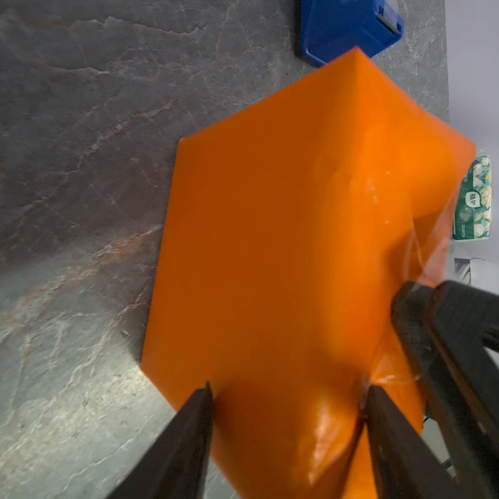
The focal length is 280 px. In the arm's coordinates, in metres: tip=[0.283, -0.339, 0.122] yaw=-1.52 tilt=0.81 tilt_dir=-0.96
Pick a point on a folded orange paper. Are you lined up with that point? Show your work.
Folded orange paper: pixel (279, 258)
Spot straight below the gripper: (279, 408)
Gap right in the image ~ 0.000 m
Gap up in the image ~ 0.047 m
Image right, in the arm's axes = (cos(yaw), sin(yaw)) = (cos(-1.52), sin(-1.52)) = (0.051, -0.999)
Image up, in the arm's axes = (-sin(yaw), cos(yaw)) = (0.999, 0.051)
Move = gap right * image right + gap up * image up = 0.000 * (0.051, -0.999) + 0.047 * (0.999, 0.051) = (0.047, 0.002) m
Target = tip + move = (0.283, -0.339) + (0.047, 0.002) = (0.330, -0.337) m
Length of the move = sqrt(0.047**2 + 0.002**2) = 0.047 m
Lined up (within 0.02 m)? 0.047 >= 0.02, so no
